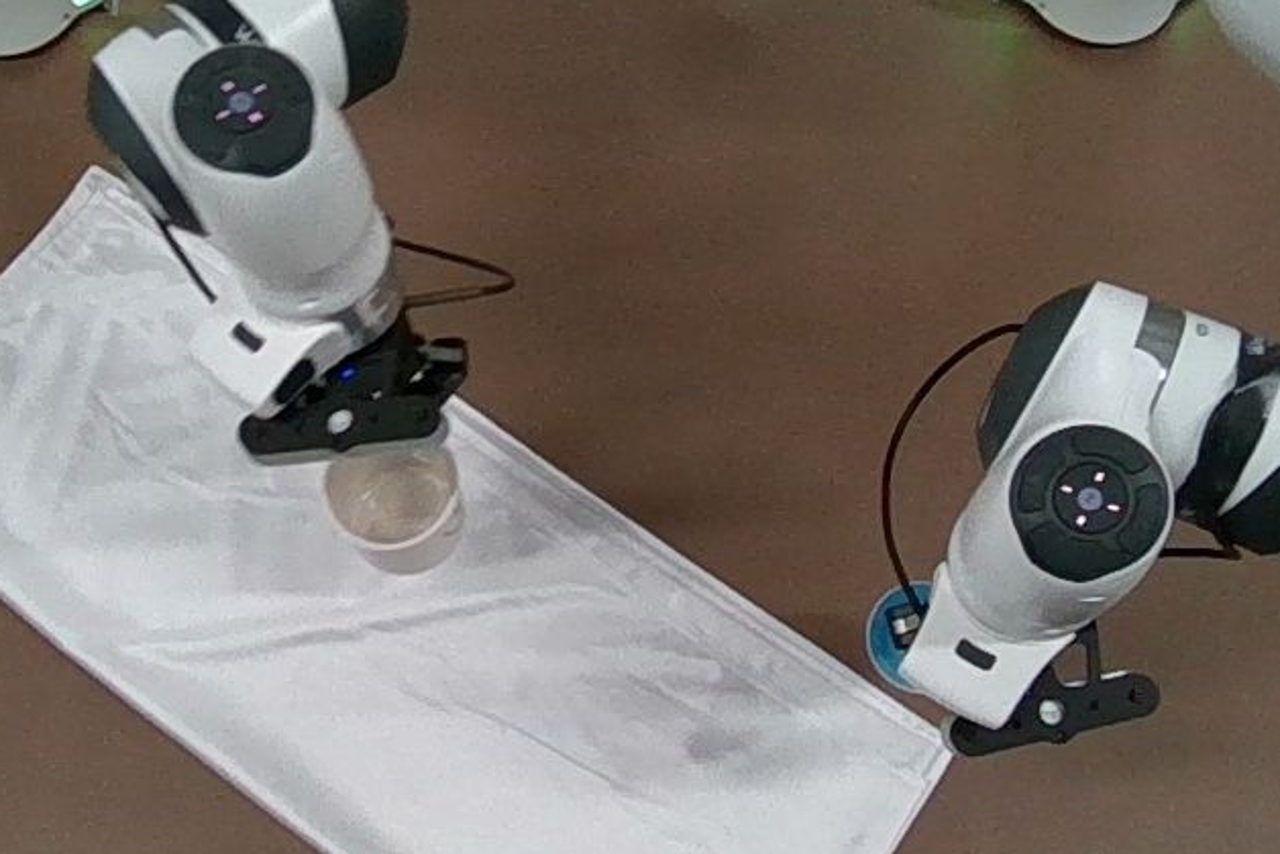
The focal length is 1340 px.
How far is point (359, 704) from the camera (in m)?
1.052
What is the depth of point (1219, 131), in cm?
121.6
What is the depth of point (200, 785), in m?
1.044
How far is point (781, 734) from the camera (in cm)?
103.7
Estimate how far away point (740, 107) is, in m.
1.236
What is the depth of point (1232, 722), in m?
1.037
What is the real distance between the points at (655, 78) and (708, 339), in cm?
26.3
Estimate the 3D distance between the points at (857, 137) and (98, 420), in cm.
71.8
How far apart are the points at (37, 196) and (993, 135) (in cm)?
87.1
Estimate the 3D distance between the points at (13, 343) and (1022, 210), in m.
0.897
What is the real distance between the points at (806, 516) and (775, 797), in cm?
22.8
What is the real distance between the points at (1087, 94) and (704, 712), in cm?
67.8
